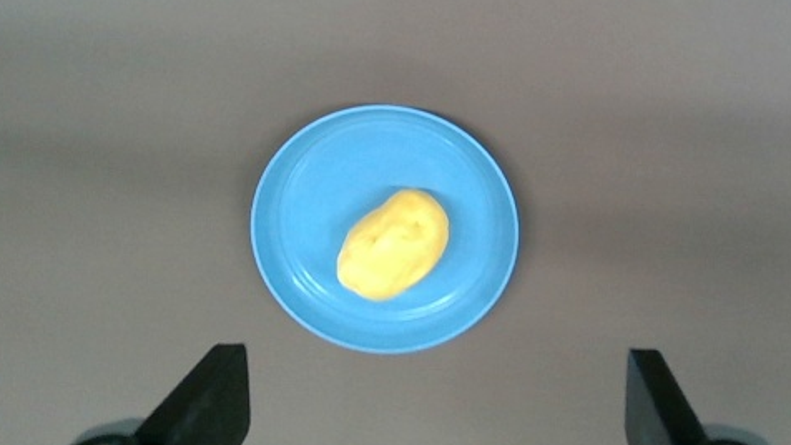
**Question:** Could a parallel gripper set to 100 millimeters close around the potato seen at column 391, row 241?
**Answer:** yes

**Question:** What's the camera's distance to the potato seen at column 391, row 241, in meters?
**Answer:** 0.45 meters

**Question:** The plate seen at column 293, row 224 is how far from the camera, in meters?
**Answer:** 0.49 meters

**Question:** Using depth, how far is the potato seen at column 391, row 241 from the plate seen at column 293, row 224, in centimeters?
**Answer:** 9 centimeters

